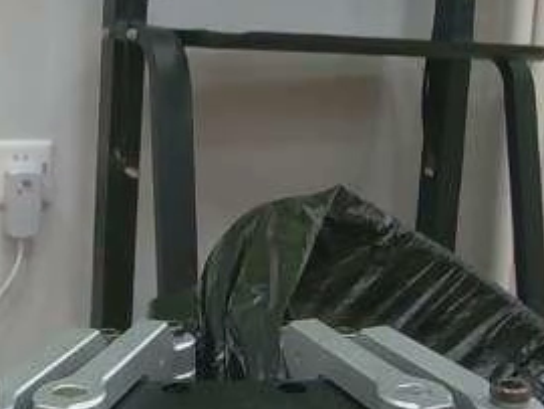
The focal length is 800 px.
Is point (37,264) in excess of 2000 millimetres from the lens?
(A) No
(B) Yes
(A) No
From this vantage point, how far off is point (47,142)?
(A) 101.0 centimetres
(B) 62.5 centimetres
(A) 101.0 centimetres
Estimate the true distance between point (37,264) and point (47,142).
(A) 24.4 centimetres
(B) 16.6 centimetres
(B) 16.6 centimetres
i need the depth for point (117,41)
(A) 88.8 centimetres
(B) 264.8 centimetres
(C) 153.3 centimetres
(A) 88.8 centimetres
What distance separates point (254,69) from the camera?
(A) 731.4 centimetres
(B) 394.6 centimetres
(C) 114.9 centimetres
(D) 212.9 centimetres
(C) 114.9 centimetres
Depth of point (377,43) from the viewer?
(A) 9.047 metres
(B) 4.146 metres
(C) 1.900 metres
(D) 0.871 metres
(D) 0.871 metres
